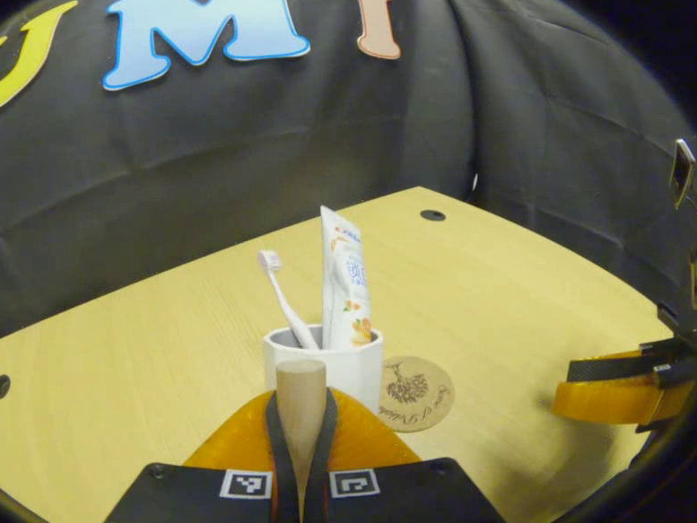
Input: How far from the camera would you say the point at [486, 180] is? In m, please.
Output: I'd say 0.885 meters.
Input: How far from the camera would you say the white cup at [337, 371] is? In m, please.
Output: I'd say 0.150 meters.
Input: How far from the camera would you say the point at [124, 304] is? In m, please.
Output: I'd say 0.340 meters.
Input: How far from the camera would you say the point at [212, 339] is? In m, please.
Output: I'd say 0.308 meters.
